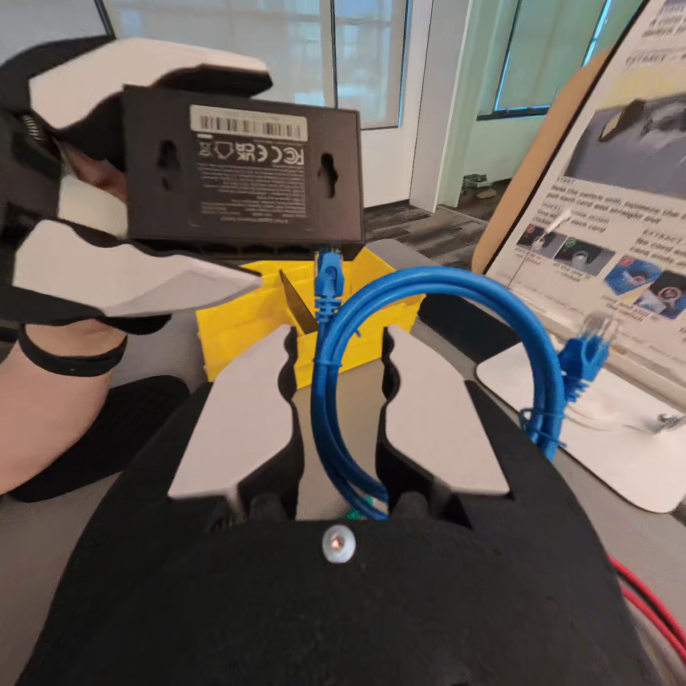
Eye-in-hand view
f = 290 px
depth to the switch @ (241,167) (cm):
10.1
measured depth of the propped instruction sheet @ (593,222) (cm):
26.1
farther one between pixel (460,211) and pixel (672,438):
pixel (460,211)
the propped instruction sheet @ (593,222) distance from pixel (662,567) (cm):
30.5
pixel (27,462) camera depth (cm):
27.7
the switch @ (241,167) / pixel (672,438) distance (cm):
50.2
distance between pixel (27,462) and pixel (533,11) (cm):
503.9
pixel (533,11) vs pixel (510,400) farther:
pixel (533,11)
